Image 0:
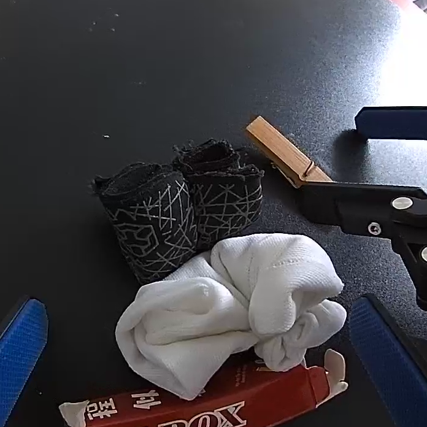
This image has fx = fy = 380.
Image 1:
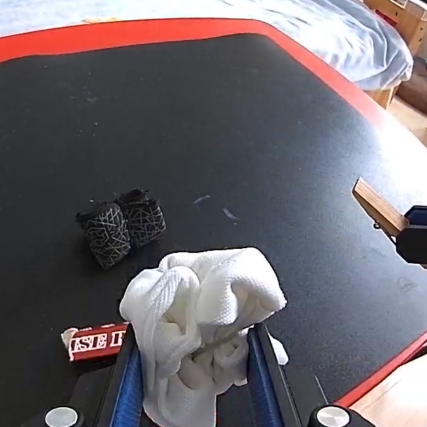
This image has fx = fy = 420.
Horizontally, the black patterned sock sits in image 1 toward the left.
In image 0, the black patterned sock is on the left.
